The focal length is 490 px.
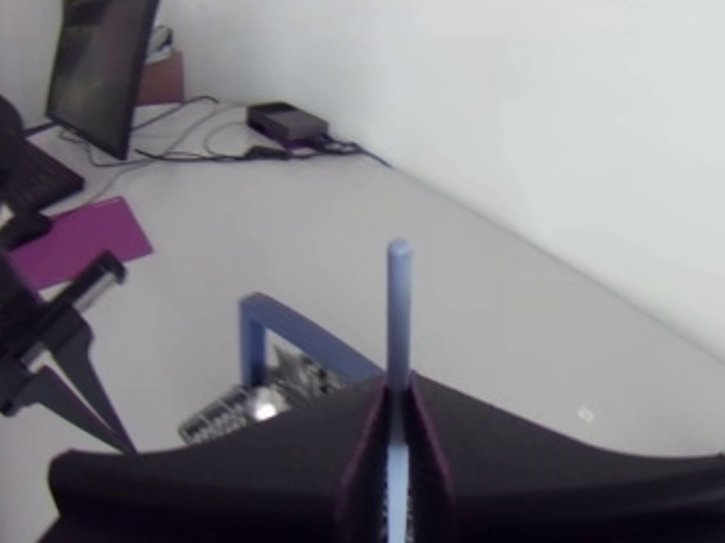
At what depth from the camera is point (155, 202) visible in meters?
0.873

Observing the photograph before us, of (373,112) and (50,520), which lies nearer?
(50,520)

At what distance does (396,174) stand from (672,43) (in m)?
0.645

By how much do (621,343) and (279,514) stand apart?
2.238ft

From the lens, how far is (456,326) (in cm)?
62.8

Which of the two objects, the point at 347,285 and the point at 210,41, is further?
the point at 210,41

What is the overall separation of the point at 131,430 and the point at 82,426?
0.235 m

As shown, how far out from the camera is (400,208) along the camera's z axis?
2.974 ft

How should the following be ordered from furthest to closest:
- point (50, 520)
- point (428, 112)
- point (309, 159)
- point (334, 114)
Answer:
point (334, 114), point (309, 159), point (428, 112), point (50, 520)

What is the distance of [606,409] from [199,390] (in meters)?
0.466

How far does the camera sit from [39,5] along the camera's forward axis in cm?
298.3

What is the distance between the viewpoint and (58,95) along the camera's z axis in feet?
3.674

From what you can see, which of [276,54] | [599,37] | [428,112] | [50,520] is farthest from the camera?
[276,54]

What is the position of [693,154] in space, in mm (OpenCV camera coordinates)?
(458, -162, 549)

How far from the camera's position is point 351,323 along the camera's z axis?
620mm

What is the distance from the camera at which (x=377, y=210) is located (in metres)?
0.893

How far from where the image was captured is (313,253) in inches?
29.84

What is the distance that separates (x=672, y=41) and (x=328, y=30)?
858 millimetres

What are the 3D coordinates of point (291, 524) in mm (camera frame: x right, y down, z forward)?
(-7, 24, 41)

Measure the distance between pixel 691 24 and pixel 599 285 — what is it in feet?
1.438

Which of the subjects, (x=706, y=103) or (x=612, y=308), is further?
(x=612, y=308)

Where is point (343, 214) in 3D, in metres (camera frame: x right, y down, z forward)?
(-0.035, -0.101, 0.869)

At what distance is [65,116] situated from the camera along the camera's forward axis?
1085mm
